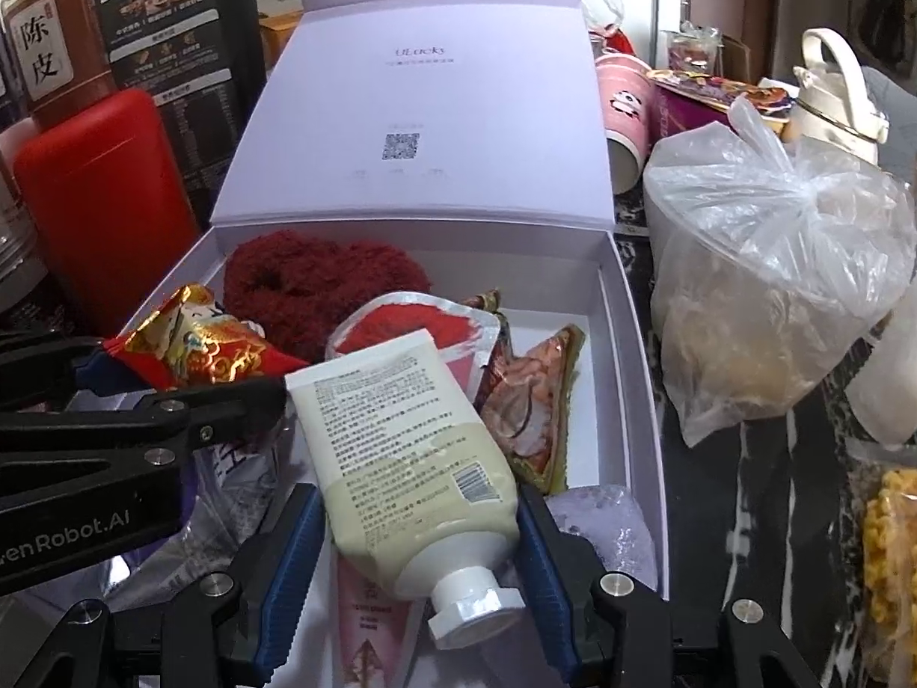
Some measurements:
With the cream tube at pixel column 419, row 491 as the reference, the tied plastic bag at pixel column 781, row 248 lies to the right in the picture.
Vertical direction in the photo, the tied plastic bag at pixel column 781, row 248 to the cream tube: down.
